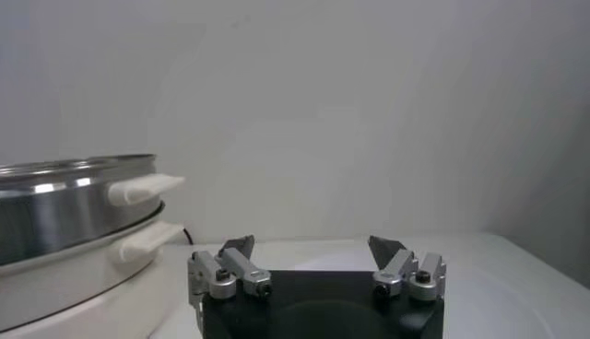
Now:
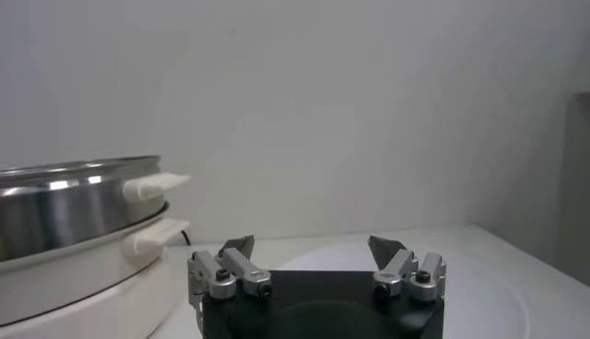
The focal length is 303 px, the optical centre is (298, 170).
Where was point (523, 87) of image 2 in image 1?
[549, 87]
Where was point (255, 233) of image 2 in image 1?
[256, 234]
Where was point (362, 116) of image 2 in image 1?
[373, 116]
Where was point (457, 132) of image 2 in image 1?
[475, 134]
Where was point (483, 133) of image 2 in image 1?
[503, 136]
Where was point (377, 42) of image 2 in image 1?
[391, 38]
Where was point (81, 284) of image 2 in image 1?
[66, 292]
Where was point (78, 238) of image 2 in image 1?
[65, 243]
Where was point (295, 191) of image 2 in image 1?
[301, 192]
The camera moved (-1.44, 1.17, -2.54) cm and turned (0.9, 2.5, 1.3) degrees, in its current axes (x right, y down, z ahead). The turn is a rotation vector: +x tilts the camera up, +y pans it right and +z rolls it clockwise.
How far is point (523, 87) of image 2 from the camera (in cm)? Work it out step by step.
Match in image 1: (549, 87)
Lens distortion: small
With the camera's turn undone = (549, 87) rotated by (-0.9, -2.5, -1.3) degrees = (525, 90)
Disparity in y = 90 - 87 = 3 px, too small to triangulate
Depth by eye ≈ 62.7 cm
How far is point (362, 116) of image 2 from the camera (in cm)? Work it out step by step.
Match in image 1: (373, 116)
Lens distortion: small
With the camera's turn undone = (373, 116) rotated by (-0.9, -2.5, -1.3) degrees = (358, 120)
Disparity in x = 358 - 362 = -4 px, too small to triangulate
Depth by eye ≈ 65.4 cm
